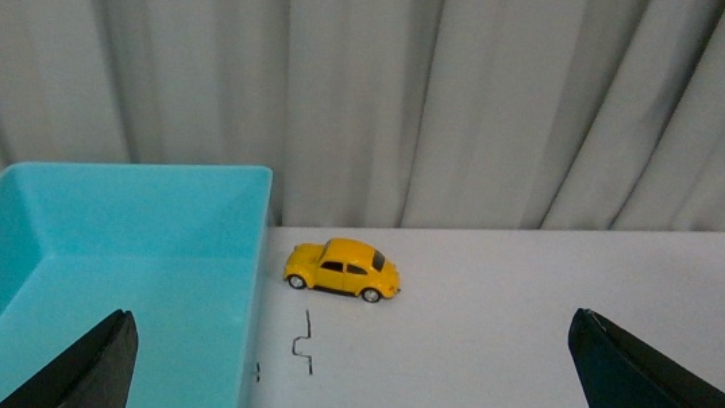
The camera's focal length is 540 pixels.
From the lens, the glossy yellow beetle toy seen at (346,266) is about 0.47 meters away.
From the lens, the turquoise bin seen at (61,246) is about 0.54 meters away.
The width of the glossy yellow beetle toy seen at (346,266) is 0.05 meters.
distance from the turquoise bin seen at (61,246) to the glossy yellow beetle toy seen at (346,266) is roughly 0.29 meters
